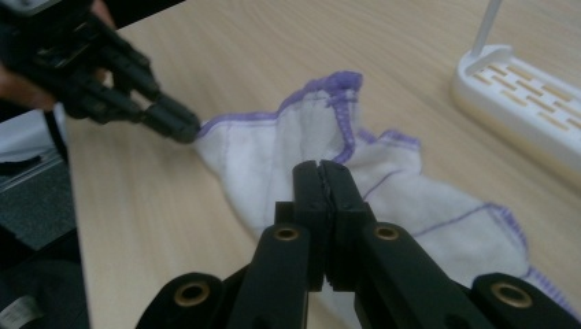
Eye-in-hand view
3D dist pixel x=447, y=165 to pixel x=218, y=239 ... 18.0 cm
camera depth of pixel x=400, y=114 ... 25.7 cm
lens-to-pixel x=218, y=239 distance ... 21.9 cm
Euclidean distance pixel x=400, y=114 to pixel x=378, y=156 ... 6.3 cm
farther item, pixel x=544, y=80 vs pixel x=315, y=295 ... Pixel x=544, y=80
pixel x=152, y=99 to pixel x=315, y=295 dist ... 19.1 cm
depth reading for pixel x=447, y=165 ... 22.4 cm
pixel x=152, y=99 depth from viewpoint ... 23.8 cm
